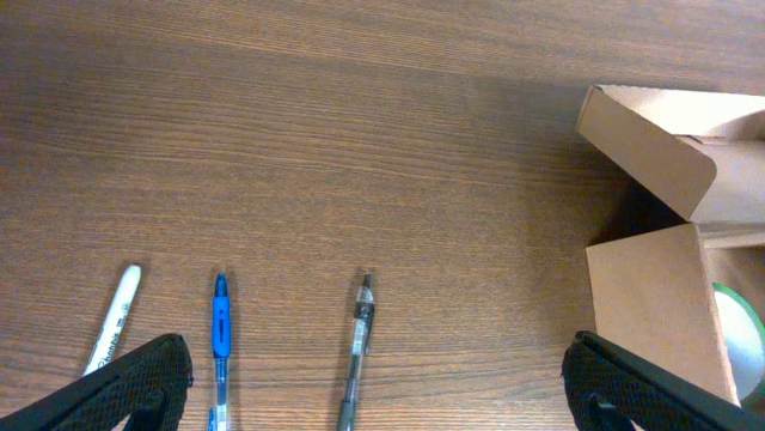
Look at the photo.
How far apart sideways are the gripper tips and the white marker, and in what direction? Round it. left: 18 centimetres
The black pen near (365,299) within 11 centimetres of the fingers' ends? nope
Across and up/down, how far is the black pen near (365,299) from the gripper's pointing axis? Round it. left: 1 centimetre; down: 11 centimetres
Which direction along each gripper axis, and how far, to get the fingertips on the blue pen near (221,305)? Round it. left: 11 centimetres, down: 10 centimetres, forward: 14 centimetres
